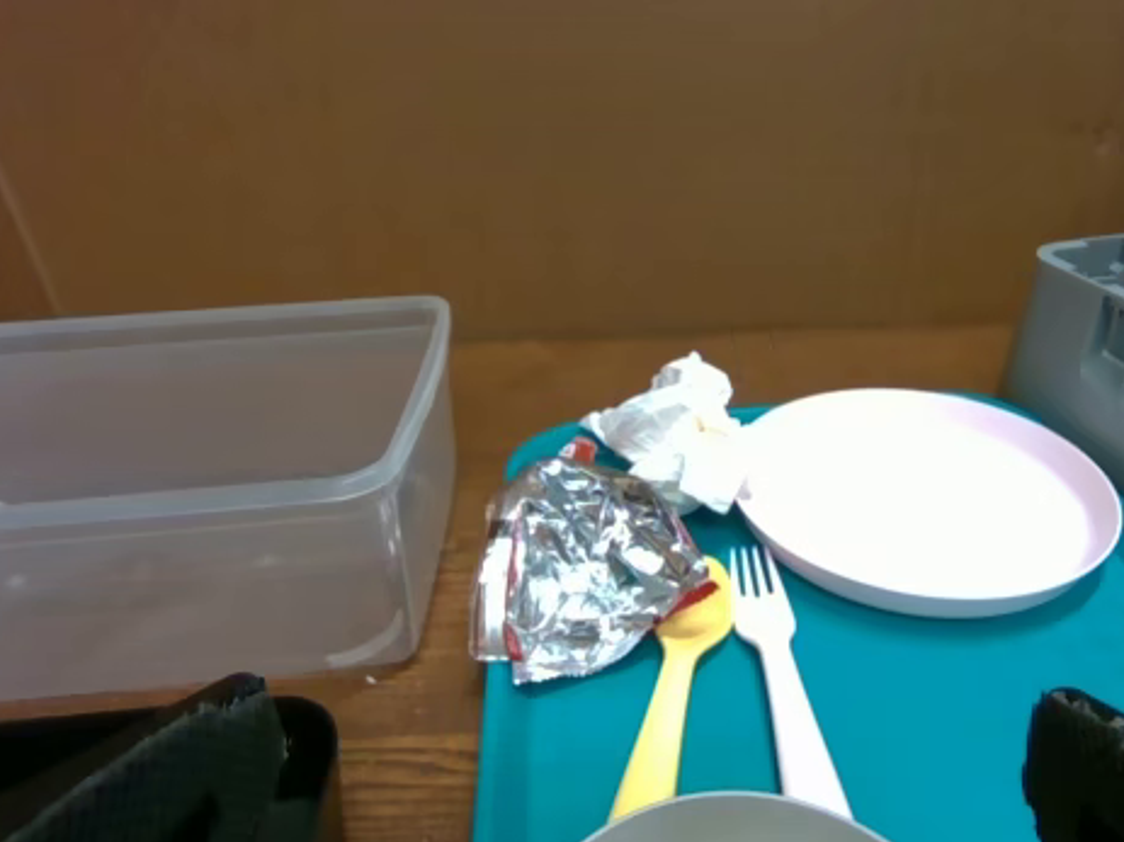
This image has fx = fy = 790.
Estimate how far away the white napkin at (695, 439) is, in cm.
40.1
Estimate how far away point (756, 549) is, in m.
0.369
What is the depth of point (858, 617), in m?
0.337
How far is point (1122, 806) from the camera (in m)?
0.077
